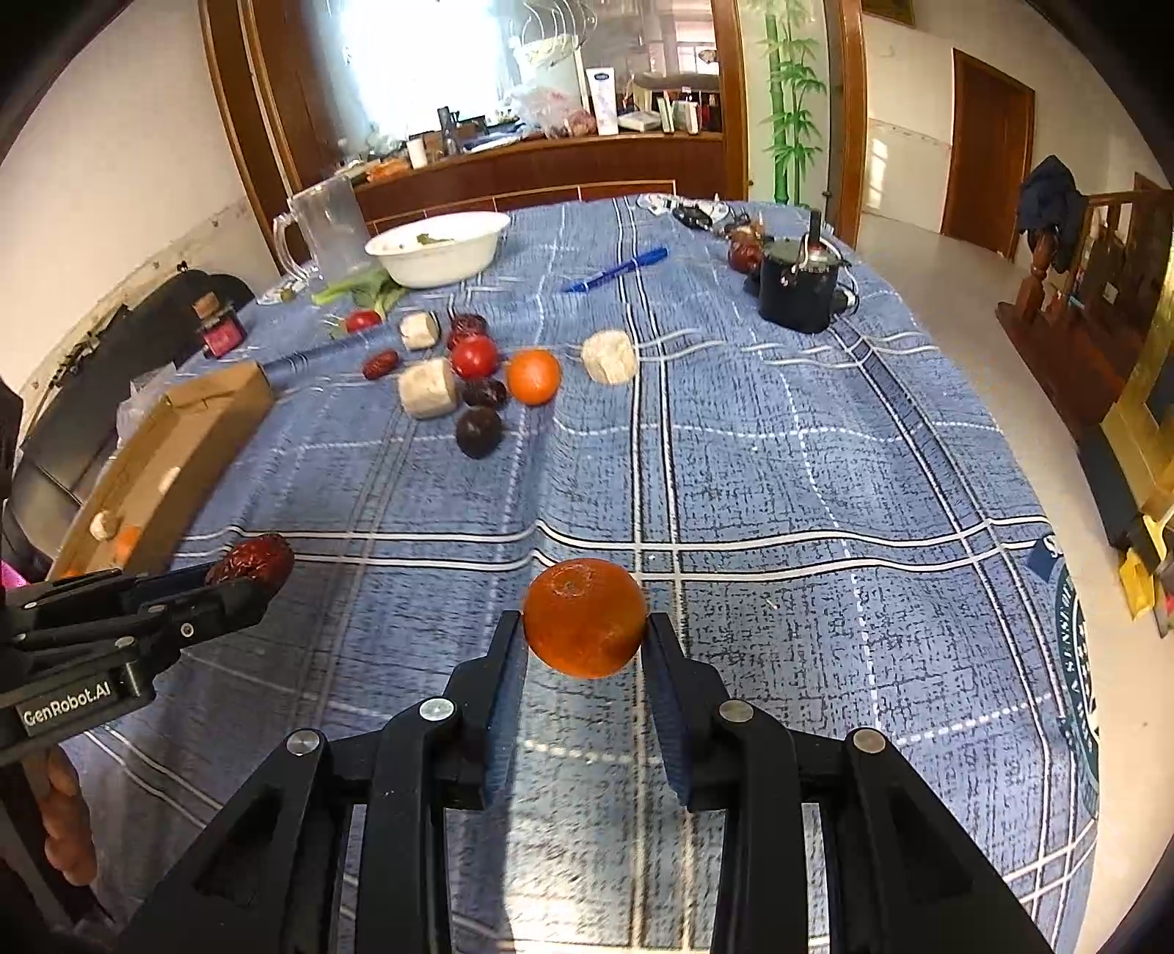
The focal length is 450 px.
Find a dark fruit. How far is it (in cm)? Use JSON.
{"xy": [478, 428], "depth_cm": 22.5}
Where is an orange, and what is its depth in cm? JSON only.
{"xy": [585, 610], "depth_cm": 11.0}
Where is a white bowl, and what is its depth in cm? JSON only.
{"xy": [467, 246], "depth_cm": 36.3}
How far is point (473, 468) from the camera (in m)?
0.231
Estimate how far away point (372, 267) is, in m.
0.463
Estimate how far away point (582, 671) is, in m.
0.112
